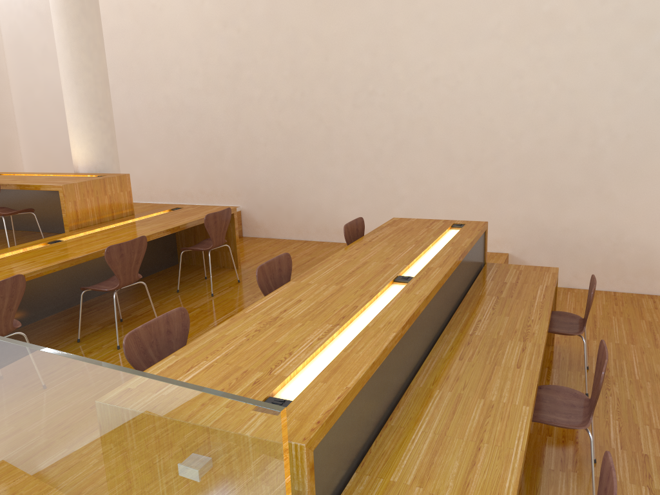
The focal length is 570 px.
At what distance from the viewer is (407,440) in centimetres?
212

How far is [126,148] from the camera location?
747cm

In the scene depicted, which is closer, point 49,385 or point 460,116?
point 49,385

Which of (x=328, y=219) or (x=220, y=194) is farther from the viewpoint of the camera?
(x=220, y=194)

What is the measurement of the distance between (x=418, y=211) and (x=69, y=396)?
183 inches

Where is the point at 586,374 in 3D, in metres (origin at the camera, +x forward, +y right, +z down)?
(3.56, 1.59, 0.79)

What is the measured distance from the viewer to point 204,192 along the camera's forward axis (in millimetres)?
7126

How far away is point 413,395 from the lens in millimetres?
2451

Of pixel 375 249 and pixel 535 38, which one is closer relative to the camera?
pixel 375 249

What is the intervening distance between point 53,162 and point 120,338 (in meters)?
5.10

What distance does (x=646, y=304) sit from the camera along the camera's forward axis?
5.09m

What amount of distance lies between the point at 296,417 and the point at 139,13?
21.5ft

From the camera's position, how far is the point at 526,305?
11.3 feet

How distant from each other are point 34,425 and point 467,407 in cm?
163

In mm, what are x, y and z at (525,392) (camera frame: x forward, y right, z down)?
(2440, 835, 618)

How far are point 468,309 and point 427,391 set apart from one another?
42.1 inches

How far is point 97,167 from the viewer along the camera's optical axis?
551 centimetres

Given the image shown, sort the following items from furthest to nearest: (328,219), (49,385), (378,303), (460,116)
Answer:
1. (328,219)
2. (460,116)
3. (378,303)
4. (49,385)

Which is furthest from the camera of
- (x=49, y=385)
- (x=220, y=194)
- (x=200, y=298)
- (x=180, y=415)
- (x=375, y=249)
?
(x=220, y=194)

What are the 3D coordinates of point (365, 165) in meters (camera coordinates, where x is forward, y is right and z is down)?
(6.19, 0.38, -0.89)

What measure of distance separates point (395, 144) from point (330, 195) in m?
0.94

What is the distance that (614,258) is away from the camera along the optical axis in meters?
5.40

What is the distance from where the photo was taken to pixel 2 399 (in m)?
2.06
